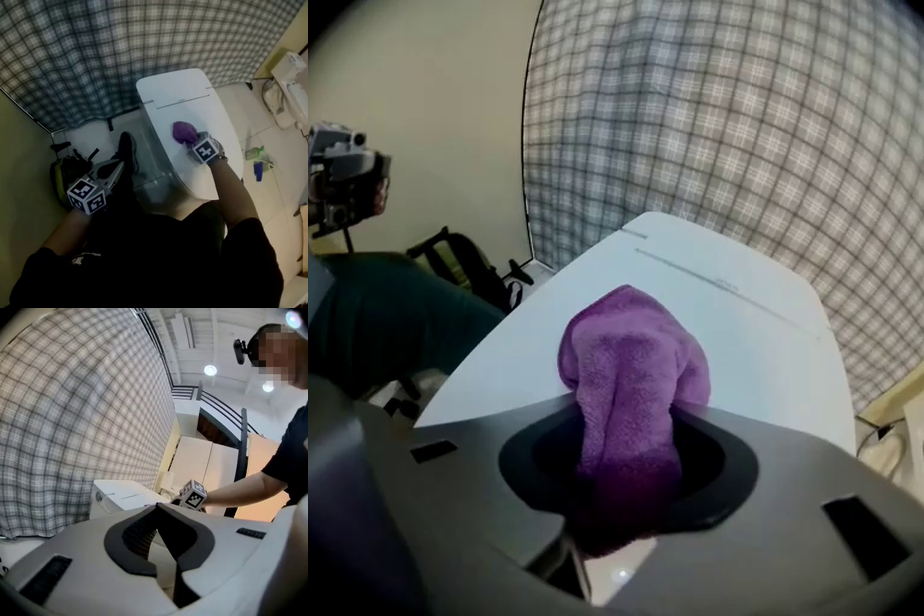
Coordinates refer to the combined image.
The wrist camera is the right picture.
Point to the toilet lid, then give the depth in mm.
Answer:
(745,324), 168 mm

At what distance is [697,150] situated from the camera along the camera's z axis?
0.931ft

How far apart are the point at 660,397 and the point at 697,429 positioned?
0.078ft

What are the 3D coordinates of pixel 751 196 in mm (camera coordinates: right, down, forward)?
(277, -235, 282)

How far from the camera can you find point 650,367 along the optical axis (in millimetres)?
91

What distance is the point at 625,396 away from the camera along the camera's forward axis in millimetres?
87

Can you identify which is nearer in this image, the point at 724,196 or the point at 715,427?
the point at 715,427

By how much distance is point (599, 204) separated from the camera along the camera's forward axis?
1.674 feet

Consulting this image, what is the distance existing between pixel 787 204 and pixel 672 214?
261 millimetres

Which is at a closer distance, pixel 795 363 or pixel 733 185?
pixel 795 363

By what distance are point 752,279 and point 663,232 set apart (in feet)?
0.510

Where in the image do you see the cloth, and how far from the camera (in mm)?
[634, 355], 95 mm

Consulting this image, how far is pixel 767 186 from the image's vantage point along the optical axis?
0.250 metres

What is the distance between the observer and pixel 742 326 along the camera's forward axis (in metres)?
0.165

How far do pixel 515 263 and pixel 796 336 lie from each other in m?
1.035

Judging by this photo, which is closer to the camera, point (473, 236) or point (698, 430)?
point (698, 430)

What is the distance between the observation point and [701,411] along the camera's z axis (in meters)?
0.077

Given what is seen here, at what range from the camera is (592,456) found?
7.7 cm

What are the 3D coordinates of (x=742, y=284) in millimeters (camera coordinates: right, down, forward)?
(170, -32, 208)
